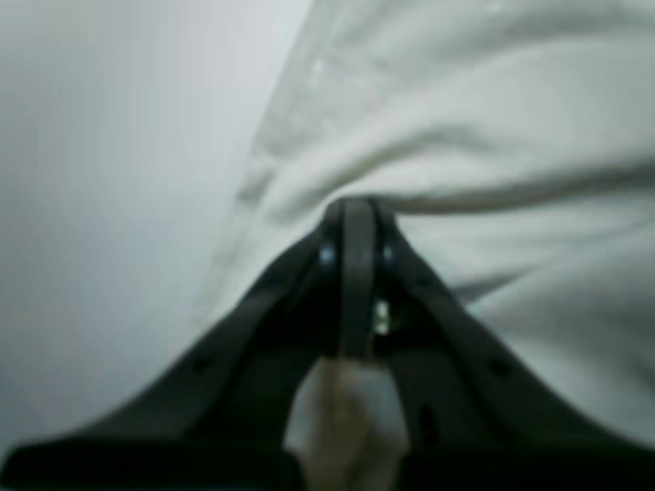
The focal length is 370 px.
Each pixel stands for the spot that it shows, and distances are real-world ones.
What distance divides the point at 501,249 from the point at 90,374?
0.157 metres

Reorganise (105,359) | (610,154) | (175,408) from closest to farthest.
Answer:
1. (175,408)
2. (610,154)
3. (105,359)

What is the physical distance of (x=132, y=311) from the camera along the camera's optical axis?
0.134 meters

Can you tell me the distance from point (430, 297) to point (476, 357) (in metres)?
0.019

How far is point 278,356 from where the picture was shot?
79 mm

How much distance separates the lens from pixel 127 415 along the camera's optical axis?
0.054 metres

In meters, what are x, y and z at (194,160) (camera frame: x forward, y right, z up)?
(0.121, -0.042, 0.027)

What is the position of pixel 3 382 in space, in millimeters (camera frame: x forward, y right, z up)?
(159, -133, -57)

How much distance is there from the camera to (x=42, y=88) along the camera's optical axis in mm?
128

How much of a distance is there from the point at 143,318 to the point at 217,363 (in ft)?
0.274

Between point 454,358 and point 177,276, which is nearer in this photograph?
point 454,358

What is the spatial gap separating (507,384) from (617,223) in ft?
0.278

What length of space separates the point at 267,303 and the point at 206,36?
0.084 meters

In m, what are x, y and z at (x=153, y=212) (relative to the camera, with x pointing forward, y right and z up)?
(0.126, -0.057, 0.011)

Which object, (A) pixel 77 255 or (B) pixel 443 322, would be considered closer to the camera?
(B) pixel 443 322

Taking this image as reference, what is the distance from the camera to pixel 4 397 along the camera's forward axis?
0.160 meters

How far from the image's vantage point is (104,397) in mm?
145

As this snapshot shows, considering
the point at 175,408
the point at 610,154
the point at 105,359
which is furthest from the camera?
the point at 105,359

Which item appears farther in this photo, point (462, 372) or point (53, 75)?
point (53, 75)

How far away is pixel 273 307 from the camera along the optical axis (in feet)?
0.258

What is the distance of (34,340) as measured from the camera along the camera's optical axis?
0.150 meters

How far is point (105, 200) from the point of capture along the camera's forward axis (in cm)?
13.0

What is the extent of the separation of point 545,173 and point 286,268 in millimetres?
83
